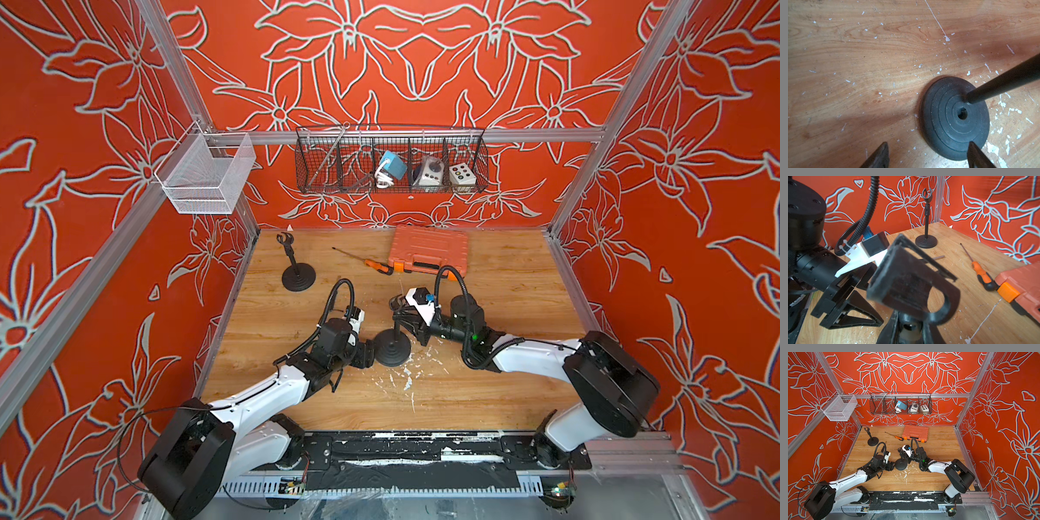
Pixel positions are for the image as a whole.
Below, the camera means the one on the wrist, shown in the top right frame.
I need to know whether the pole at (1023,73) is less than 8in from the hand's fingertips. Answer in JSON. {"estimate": true}
